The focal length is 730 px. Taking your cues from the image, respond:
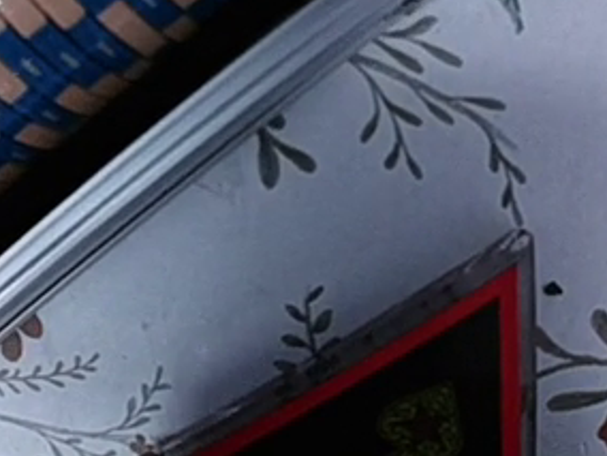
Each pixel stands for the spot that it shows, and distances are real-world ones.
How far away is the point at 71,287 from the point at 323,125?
0.048 metres

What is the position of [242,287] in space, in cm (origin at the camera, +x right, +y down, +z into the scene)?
(-0.9, 0.9, 10.9)

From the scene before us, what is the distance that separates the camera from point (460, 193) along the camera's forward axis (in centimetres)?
10.3

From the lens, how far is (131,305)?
112mm

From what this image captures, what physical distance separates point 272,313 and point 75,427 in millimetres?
40

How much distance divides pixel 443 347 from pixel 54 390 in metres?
0.064

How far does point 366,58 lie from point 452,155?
19 millimetres

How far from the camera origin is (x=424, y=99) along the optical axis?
0.102 metres

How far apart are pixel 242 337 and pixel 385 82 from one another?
0.043 m

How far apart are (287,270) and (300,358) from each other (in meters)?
0.013

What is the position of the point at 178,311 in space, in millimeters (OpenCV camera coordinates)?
(-19, 13, 111)

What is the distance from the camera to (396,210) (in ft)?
0.342

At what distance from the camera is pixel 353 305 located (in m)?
0.107

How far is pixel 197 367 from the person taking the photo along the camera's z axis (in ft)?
0.364

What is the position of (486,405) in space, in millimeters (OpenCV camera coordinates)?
(24, 24, 95)

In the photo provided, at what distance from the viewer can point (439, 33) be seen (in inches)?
3.97

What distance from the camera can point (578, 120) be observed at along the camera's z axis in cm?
9.9

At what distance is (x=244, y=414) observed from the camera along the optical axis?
0.101 m
